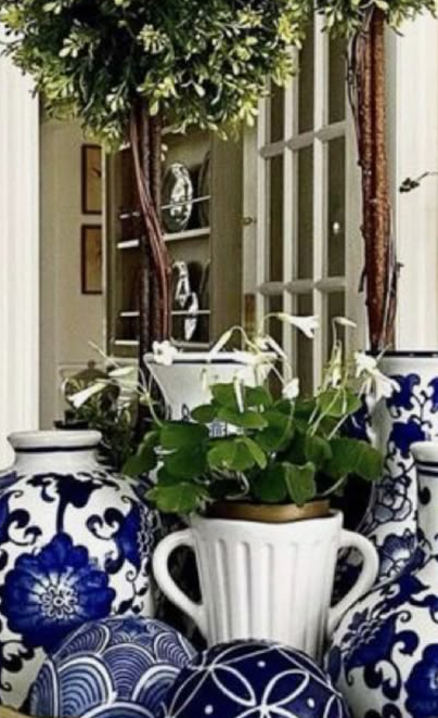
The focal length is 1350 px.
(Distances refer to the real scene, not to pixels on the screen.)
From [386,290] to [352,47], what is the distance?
0.62 ft

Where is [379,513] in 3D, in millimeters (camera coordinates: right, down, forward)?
(100, 95, 842)

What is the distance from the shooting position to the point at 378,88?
35.4 inches

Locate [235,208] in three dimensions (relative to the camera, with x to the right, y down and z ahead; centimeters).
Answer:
(5, -47, 419)

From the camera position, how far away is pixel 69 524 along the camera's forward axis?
0.77 metres

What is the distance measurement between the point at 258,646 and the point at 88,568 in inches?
5.2

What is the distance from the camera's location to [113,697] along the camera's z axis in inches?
27.2

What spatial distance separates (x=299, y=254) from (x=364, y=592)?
8.23 feet

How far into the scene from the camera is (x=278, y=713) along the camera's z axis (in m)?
0.65

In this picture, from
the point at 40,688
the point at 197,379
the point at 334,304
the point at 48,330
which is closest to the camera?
the point at 40,688

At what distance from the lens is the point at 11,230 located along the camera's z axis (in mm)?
2546

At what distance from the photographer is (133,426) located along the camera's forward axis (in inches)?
36.6

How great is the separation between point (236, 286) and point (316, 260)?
3.04ft

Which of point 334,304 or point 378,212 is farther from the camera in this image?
point 334,304

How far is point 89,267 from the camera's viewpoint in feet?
19.3

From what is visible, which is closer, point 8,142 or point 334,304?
point 8,142

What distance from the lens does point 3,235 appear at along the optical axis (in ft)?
8.32

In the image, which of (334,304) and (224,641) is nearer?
(224,641)

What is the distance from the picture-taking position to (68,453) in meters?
0.81

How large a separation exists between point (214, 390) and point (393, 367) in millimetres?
117

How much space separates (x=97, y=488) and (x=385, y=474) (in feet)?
0.59

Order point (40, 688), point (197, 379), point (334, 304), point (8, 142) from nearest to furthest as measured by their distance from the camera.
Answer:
point (40, 688)
point (197, 379)
point (8, 142)
point (334, 304)

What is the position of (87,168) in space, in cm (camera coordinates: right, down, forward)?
(-58, -83, 592)
